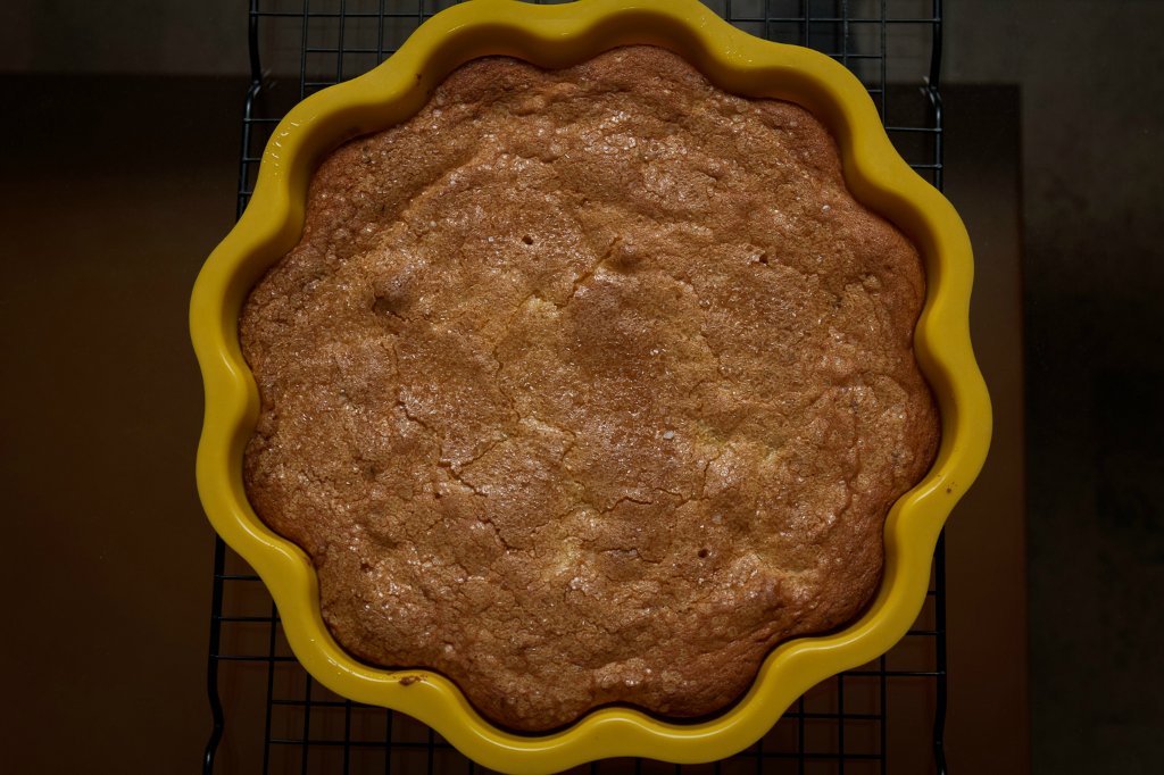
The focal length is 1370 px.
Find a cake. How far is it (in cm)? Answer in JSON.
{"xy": [589, 390], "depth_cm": 47.2}
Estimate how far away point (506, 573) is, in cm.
46.4
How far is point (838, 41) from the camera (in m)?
0.562
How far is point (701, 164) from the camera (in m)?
0.479
